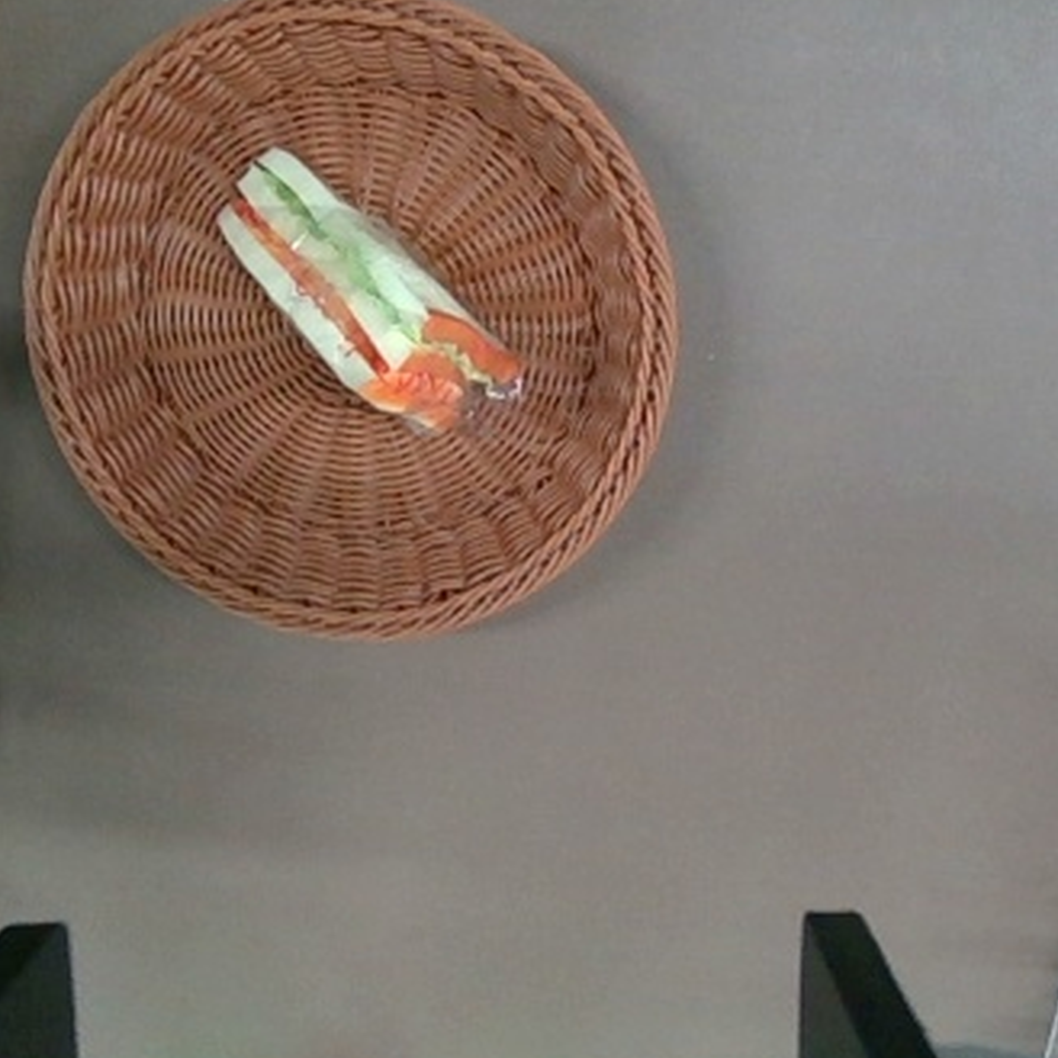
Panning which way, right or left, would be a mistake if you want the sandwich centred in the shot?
Right.
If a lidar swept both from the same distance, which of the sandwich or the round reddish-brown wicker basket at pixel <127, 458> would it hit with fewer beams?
The sandwich.
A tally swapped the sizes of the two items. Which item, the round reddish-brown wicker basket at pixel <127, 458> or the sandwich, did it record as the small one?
The round reddish-brown wicker basket.
